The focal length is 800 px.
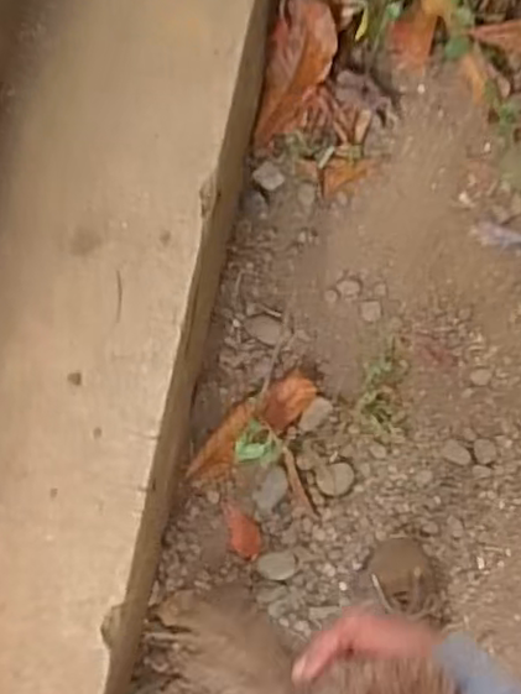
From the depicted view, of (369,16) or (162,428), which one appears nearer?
(162,428)

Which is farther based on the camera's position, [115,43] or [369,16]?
[369,16]

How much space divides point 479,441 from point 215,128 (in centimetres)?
58.9

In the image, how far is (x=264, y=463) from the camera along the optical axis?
120.0 cm

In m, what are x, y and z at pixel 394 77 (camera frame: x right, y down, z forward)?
(0.220, -0.434, 1.306)

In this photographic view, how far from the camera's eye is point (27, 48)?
1152 millimetres

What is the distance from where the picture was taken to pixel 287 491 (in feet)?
3.866

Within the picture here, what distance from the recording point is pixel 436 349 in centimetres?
121.5

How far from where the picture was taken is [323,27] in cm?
125.3

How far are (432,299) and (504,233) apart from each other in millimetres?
162

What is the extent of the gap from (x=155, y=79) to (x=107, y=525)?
23.65 inches

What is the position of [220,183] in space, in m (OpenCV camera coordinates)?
(-0.049, -0.221, 1.132)

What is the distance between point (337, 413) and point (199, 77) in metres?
0.510

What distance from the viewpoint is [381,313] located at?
4.062ft

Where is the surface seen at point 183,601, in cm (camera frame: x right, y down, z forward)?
(-10.8, 36.9, 115.7)

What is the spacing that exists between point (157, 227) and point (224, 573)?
0.505m

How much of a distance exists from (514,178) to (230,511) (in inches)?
27.09

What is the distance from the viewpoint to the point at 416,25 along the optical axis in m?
1.275

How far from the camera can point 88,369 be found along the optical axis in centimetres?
108.3

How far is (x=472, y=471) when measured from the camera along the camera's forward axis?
1.173 m
